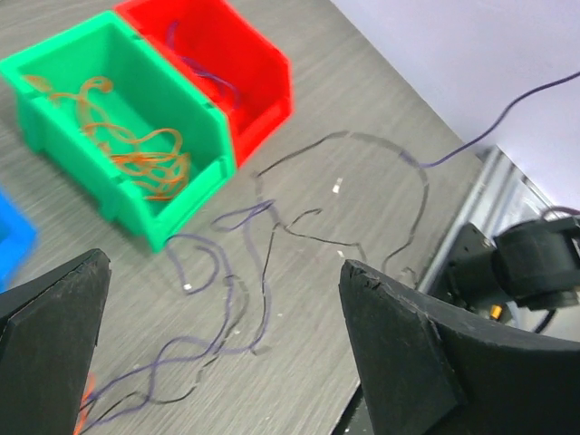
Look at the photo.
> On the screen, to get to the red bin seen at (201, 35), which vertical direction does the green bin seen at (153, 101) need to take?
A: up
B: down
A: up
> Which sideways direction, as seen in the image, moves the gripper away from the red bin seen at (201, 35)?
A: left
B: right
B: right
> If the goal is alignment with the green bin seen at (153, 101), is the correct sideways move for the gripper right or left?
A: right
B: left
B: left
